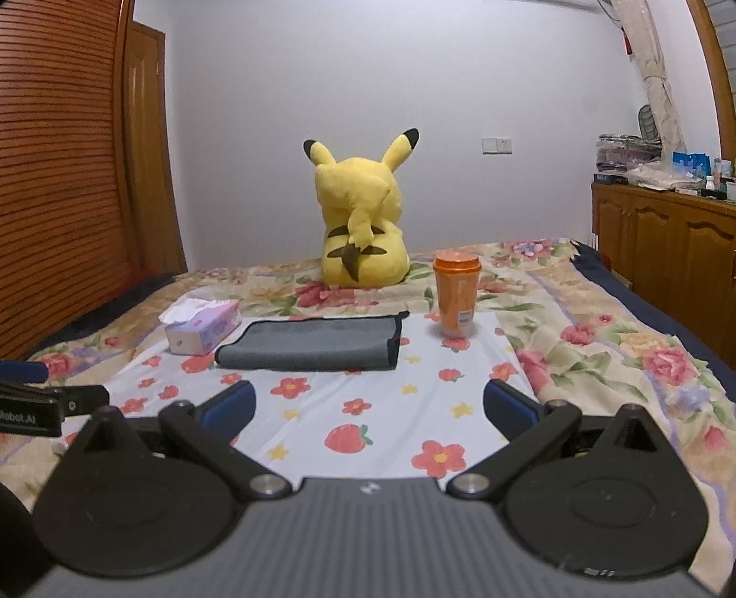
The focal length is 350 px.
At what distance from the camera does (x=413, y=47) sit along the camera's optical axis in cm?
155.4

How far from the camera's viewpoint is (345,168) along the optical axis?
2.847ft

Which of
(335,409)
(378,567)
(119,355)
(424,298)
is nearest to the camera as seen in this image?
(378,567)

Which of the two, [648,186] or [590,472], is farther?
[648,186]

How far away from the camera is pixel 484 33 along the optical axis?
145.9cm

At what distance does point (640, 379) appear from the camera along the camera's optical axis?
400 millimetres

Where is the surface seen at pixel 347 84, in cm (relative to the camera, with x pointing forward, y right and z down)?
(167.2, -11.9, -120.3)

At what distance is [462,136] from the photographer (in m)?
1.702

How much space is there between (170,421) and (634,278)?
186.7 cm

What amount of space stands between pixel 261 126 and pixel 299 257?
0.841 metres

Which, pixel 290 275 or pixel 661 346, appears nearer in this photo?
pixel 661 346

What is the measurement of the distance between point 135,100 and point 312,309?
187.8 cm

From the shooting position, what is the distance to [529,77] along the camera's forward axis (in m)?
1.511

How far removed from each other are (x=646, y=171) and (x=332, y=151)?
5.476 feet

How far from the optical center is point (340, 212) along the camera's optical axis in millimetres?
910

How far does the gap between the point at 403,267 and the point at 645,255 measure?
48.35 inches

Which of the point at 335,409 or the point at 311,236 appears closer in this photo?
the point at 335,409

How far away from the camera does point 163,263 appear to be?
1.882m

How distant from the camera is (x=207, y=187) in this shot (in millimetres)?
1952

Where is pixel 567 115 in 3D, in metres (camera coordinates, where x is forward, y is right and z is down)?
(1.547, 1.147, -1.066)

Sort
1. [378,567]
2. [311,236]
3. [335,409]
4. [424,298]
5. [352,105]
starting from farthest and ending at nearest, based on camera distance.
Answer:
[311,236] > [352,105] > [424,298] > [335,409] > [378,567]

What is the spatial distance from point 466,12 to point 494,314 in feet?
6.169

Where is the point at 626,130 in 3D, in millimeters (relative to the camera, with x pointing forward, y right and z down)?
(1483, 1575, -1036)
